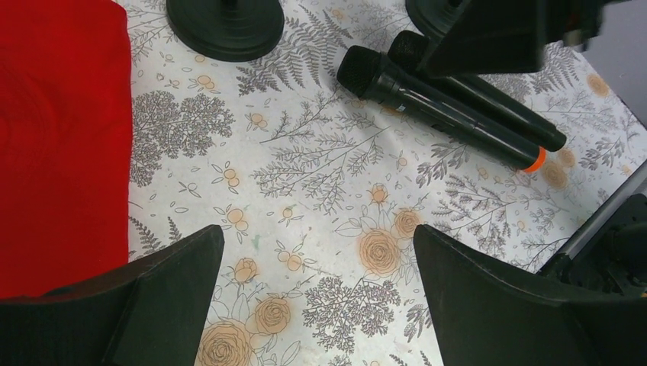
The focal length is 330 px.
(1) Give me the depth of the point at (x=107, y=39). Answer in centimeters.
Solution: The camera is 25.5 centimeters from the point at (x=107, y=39).
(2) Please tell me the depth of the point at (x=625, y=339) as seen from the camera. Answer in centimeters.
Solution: 5.0 centimeters, roughly.
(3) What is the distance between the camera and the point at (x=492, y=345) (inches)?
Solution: About 3.2 inches from the camera.
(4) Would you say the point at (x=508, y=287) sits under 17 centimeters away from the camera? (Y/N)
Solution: Y
